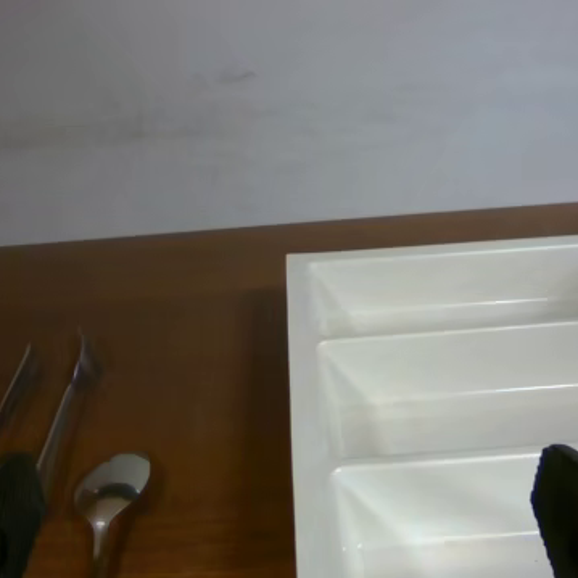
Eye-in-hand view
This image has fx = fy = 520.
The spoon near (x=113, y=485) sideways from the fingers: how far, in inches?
4.1 inches to the left
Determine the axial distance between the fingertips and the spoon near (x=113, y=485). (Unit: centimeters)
15.3 centimeters
